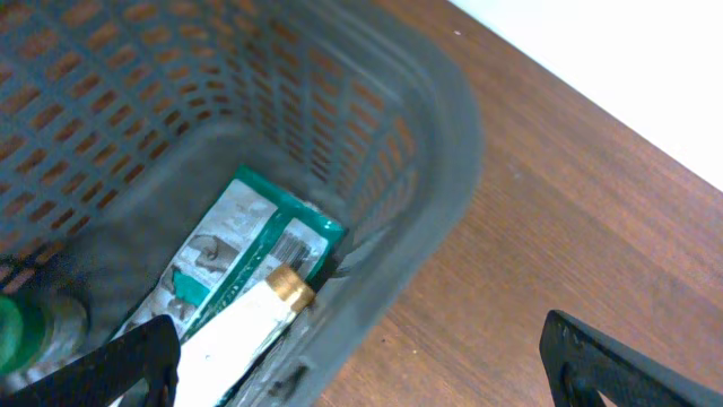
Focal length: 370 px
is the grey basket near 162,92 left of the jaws Yes
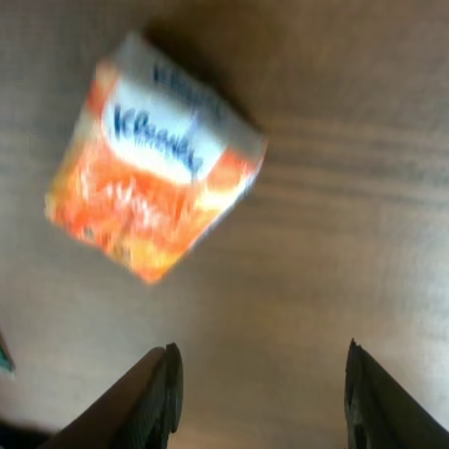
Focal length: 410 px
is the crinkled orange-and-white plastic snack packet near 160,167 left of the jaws Yes
